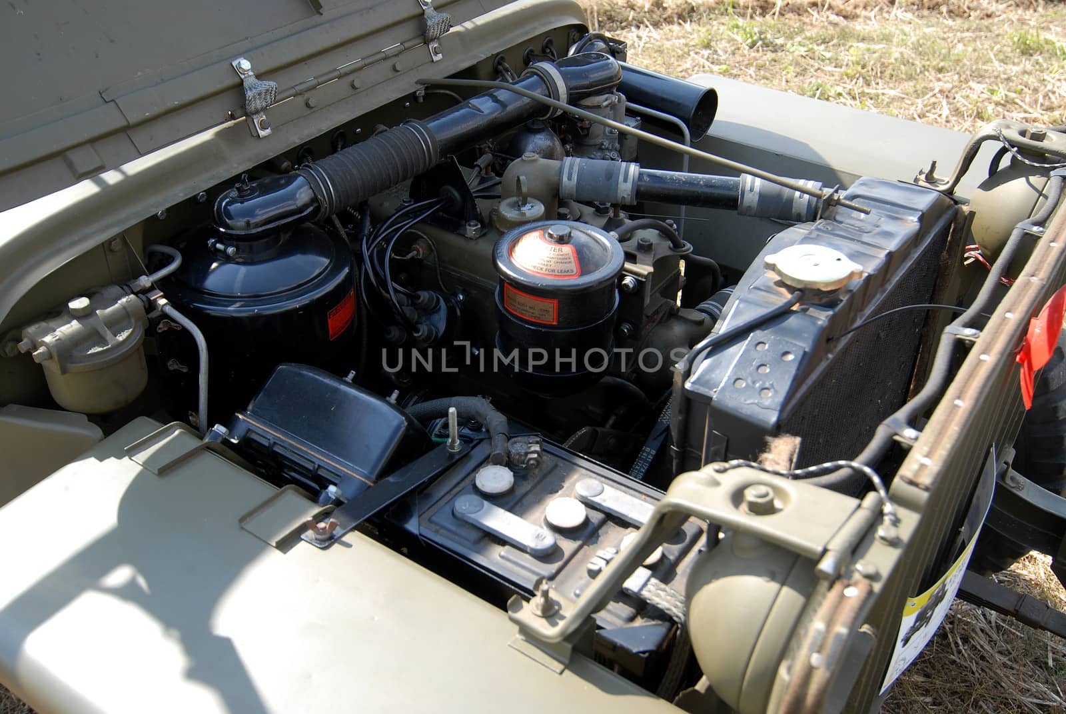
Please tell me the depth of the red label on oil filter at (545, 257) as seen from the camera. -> 1.30 m
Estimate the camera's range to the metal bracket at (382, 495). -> 1.17 m
